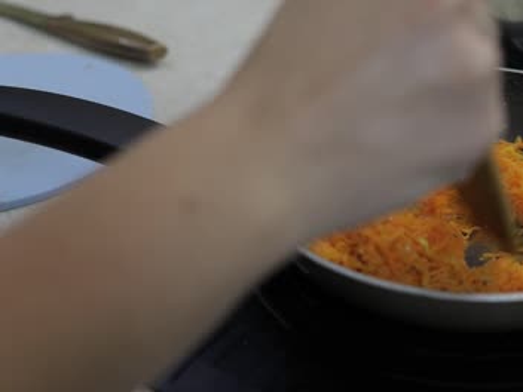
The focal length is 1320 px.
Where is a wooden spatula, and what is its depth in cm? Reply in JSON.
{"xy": [492, 205], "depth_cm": 79.0}
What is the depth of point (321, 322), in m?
0.84
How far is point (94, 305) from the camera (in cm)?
64.2
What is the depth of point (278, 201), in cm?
64.4
